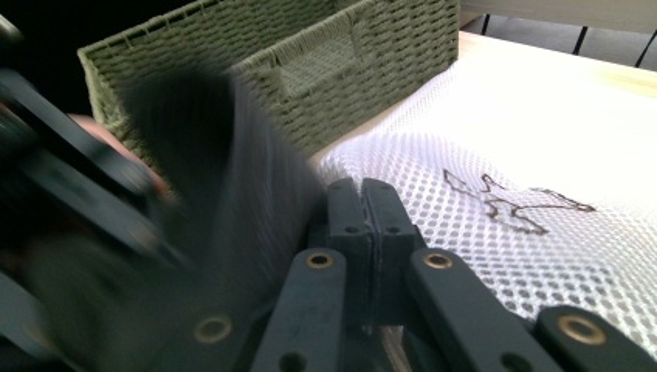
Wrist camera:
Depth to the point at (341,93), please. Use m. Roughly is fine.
It's about 0.34 m away.

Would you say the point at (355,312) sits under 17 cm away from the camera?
Yes.

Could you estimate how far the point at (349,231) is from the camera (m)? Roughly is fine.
It's about 0.08 m away.

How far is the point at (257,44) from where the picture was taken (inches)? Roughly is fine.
The camera is 20 in from the point at (257,44).

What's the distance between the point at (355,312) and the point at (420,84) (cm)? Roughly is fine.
Looks like 36 cm.

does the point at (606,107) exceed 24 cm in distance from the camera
Yes.

